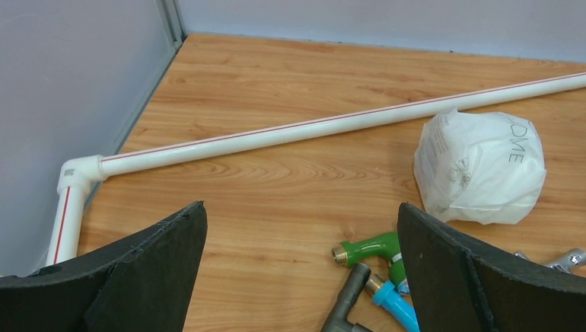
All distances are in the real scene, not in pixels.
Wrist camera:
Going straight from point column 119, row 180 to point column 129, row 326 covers 15.6 in.
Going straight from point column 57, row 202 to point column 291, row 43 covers 18.4 in.
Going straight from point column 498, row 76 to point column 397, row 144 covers 10.9 in.
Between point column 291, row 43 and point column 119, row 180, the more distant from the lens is point column 291, row 43.
